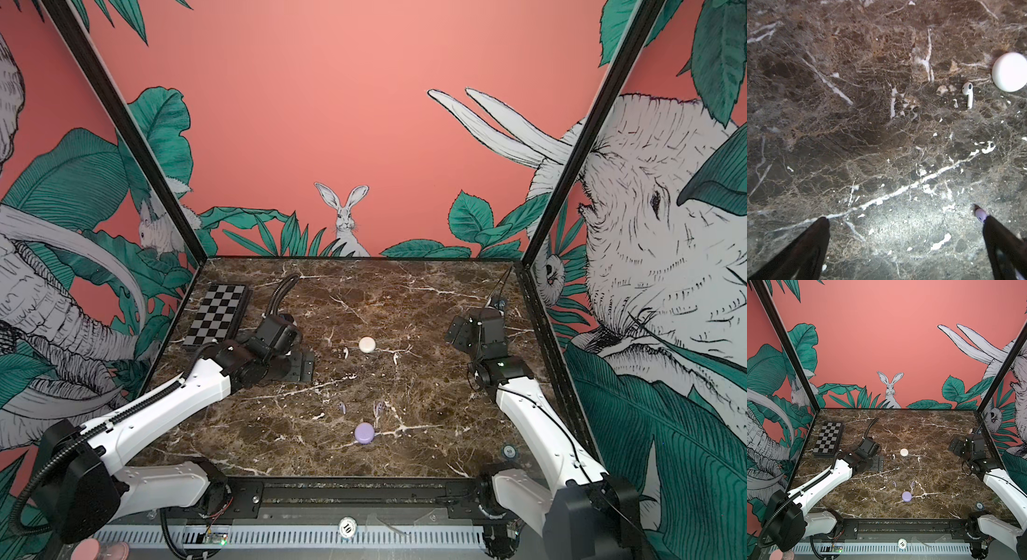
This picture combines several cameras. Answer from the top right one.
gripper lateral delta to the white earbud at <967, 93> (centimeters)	9 to the right
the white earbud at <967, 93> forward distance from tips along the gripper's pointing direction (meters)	0.15
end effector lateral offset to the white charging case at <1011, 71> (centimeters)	15 to the right
